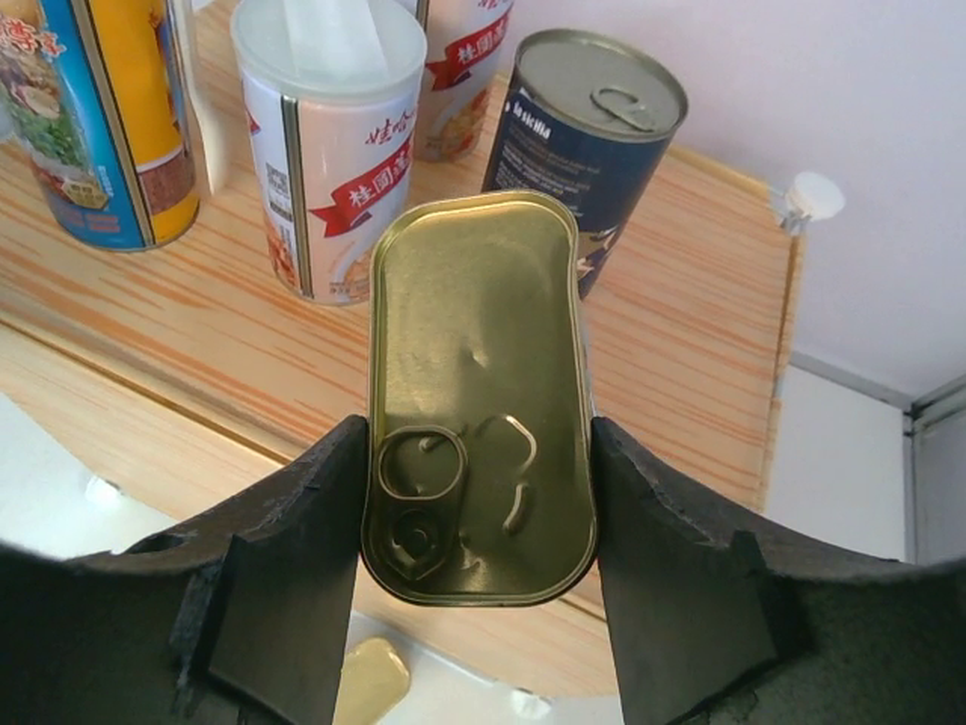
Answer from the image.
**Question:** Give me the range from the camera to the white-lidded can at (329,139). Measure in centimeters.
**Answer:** 20.4 centimeters

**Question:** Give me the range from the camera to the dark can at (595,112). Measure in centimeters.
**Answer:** 22.8 centimeters

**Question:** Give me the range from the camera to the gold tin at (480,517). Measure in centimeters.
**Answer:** 12.5 centimeters

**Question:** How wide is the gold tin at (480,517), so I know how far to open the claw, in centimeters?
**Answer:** 5.0 centimeters

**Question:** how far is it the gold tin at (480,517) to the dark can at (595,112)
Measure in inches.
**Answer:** 6.8 inches

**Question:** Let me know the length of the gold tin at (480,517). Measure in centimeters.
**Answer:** 9.4 centimeters

